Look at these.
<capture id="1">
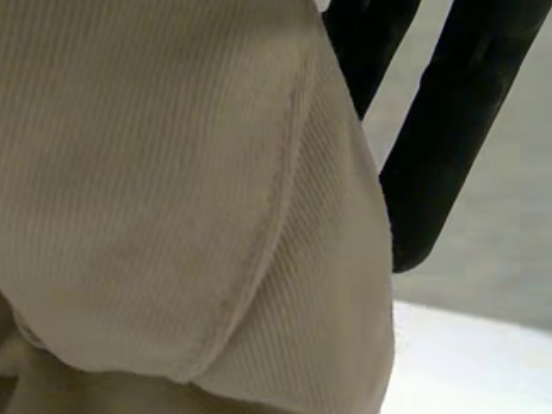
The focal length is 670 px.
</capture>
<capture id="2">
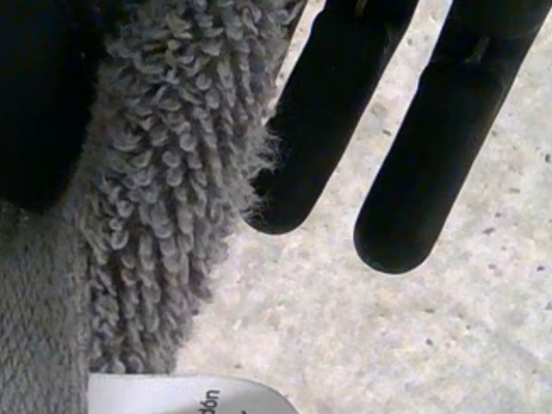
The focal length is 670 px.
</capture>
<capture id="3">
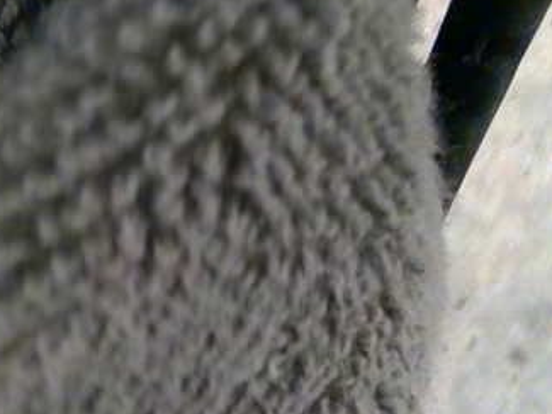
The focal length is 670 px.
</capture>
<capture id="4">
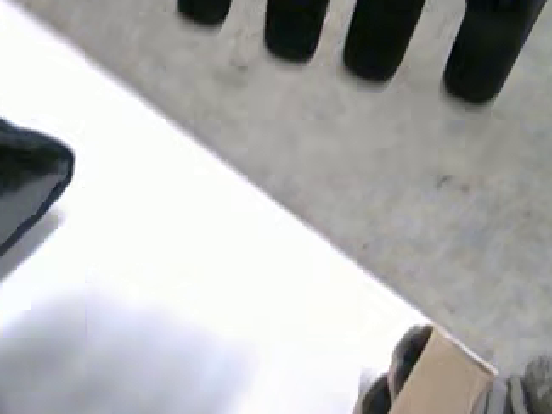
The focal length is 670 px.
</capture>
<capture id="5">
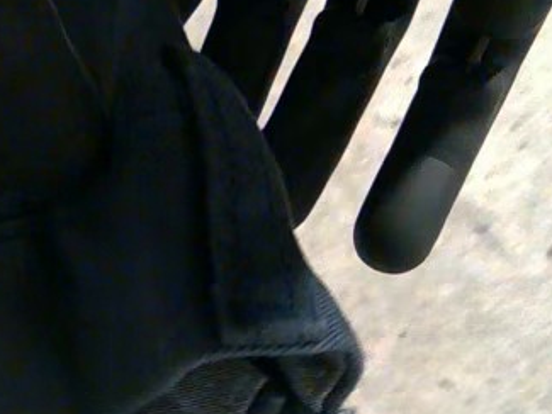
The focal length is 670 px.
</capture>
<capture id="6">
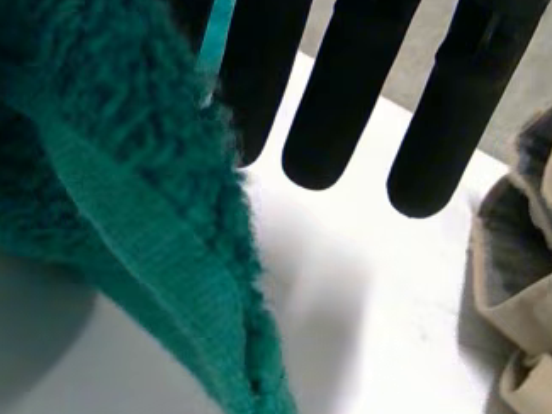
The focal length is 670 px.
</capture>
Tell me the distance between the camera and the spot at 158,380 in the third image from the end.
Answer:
29.0 cm.
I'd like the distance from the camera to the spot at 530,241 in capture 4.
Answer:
60.3 cm.
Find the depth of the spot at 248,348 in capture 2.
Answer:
61.7 cm.
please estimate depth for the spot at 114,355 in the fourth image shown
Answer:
28.5 cm.
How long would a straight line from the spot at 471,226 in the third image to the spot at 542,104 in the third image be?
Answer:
10.8 cm.
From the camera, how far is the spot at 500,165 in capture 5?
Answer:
65.3 cm.
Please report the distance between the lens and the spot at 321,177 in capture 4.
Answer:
62.0 cm.
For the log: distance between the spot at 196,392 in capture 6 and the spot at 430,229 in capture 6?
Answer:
18.8 cm.
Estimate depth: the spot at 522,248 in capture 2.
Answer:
59.4 cm.
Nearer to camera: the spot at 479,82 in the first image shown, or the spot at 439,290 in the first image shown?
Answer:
The spot at 479,82 in the first image shown.
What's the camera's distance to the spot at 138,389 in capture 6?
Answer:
12.2 cm.
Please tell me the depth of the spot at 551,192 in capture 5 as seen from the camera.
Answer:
64.6 cm.
